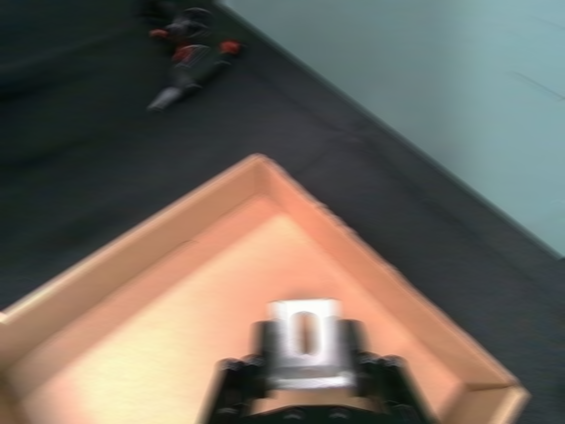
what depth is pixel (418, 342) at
Approx. 8.5 inches

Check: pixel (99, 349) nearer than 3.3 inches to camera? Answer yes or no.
No

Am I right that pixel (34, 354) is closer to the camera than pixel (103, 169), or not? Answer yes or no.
Yes

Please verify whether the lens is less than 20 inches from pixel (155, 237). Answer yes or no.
Yes

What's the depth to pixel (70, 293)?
Approx. 7.6 inches

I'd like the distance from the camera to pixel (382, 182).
Approx. 11.0 inches

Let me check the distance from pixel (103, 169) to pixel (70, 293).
Approx. 4.6 inches

